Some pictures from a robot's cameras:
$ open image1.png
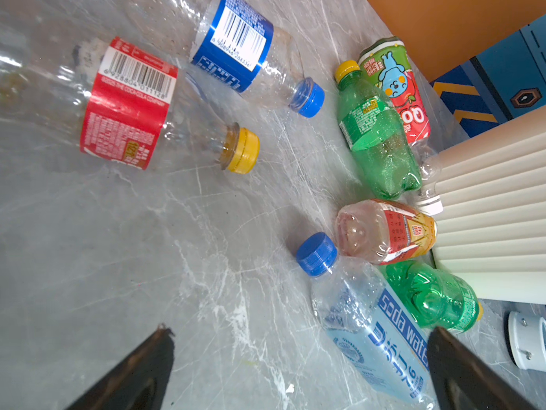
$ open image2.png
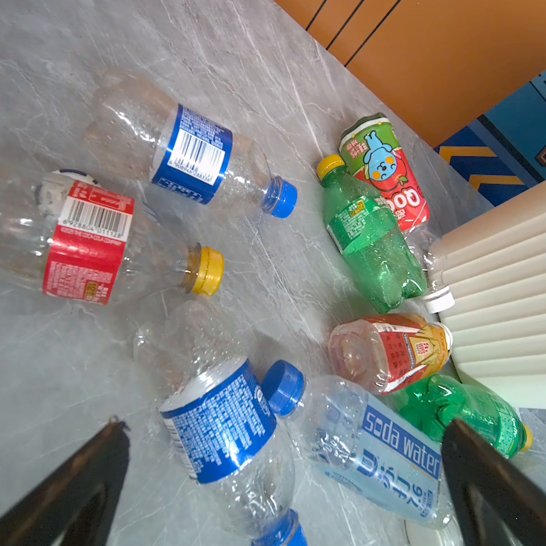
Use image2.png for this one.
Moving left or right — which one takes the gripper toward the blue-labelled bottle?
left
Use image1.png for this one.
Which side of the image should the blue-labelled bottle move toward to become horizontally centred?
right
